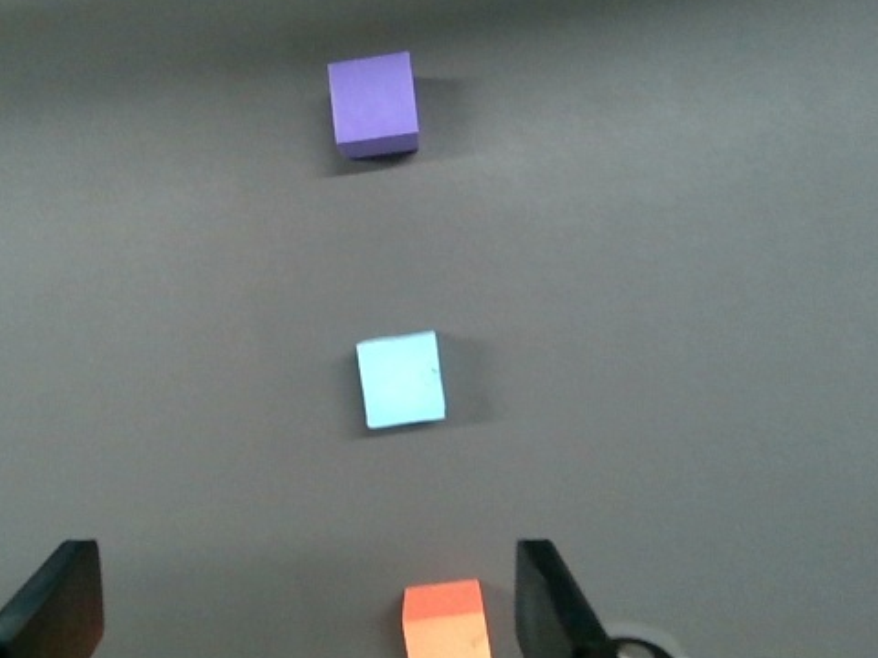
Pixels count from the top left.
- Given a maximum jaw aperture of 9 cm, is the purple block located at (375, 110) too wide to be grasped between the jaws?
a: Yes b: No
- b
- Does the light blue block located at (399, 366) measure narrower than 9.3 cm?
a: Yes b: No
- a
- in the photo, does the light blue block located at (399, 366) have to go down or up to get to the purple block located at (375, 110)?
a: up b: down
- a
